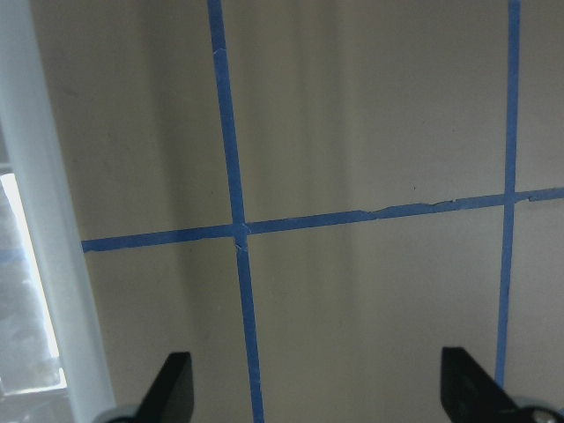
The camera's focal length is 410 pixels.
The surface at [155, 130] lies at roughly 30.5 cm from the camera.
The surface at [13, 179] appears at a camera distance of 29.9 cm.
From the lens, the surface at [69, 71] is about 28.8 cm away.
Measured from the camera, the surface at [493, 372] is 40.2 cm away.
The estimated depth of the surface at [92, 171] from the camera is 30.6 cm.
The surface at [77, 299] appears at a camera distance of 32.6 cm.
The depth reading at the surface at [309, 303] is 35.6 cm.
